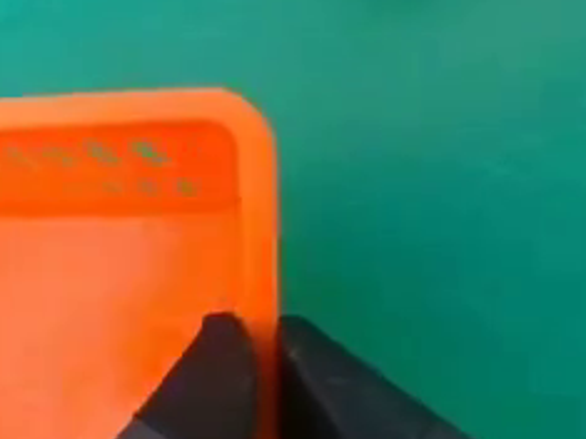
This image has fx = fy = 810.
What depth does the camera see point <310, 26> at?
17 cm
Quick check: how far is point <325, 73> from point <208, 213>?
4 cm
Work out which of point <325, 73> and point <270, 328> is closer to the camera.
point <270, 328>
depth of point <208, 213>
16 cm
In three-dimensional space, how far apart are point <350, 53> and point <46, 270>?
8 cm
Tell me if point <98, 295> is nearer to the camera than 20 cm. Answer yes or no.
yes
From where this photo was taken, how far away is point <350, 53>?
17 cm
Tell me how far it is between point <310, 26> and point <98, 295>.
7 cm
